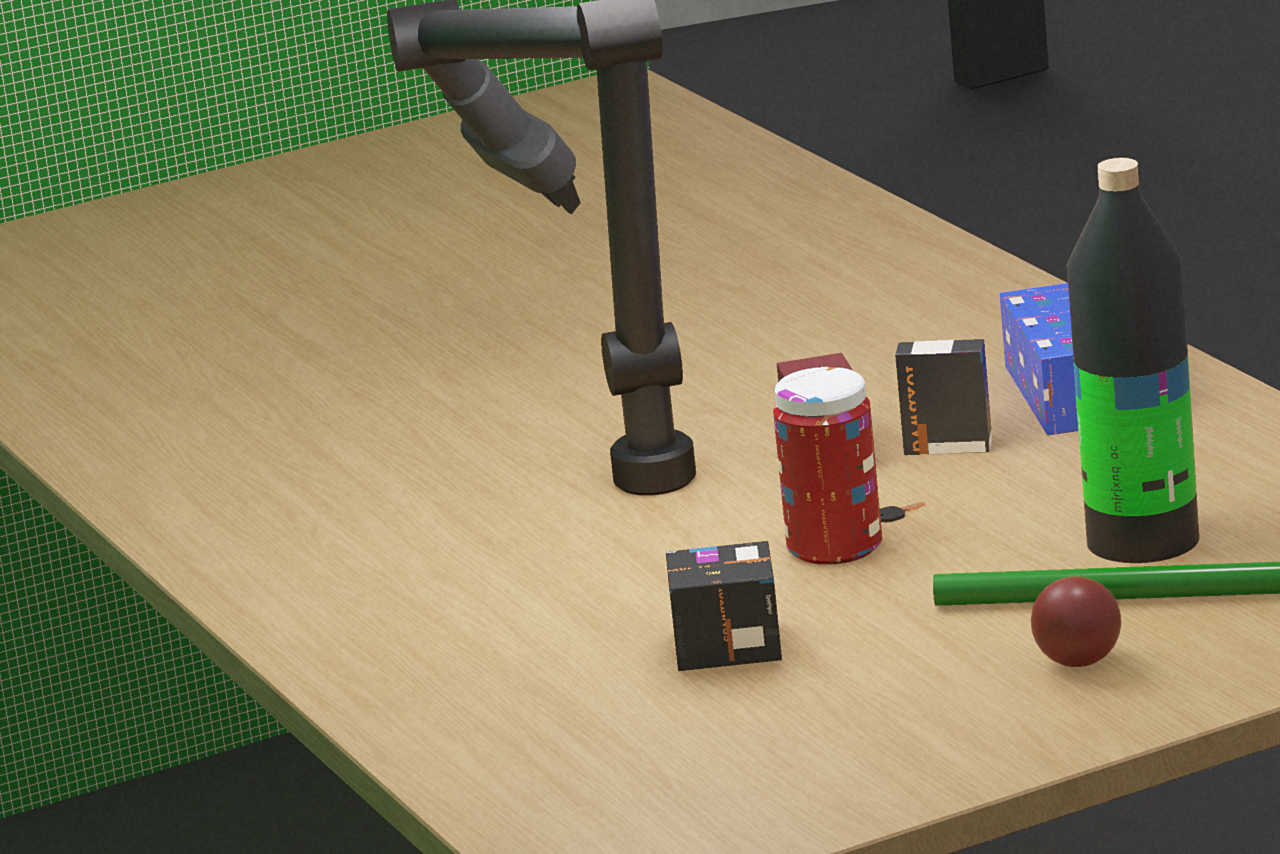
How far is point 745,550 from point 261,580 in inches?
17.38

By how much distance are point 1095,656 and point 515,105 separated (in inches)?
32.86

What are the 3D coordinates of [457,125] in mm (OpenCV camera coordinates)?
(-188, -310, 4802)

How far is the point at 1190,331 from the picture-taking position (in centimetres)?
579.3

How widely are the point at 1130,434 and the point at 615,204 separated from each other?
18.14 inches

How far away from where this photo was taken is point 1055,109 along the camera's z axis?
21.810 feet

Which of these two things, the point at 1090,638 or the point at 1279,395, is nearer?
the point at 1090,638

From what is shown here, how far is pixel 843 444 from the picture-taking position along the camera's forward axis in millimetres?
3627

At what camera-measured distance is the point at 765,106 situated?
22.295 ft

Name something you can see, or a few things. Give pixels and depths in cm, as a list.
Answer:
- box [723, 605]: 349.4 cm
- key [897, 512]: 374.4 cm

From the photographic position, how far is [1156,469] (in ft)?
11.753

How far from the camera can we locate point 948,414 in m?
3.840

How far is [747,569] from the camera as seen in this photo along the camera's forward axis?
11.506ft

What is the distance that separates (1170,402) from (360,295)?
1036 millimetres

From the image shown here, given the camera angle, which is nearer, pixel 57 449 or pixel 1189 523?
pixel 1189 523

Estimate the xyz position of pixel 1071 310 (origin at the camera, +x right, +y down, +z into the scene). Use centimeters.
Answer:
(33.0, -8.9, 357.1)

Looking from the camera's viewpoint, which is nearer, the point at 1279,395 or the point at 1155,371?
the point at 1155,371

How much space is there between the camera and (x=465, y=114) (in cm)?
395.2
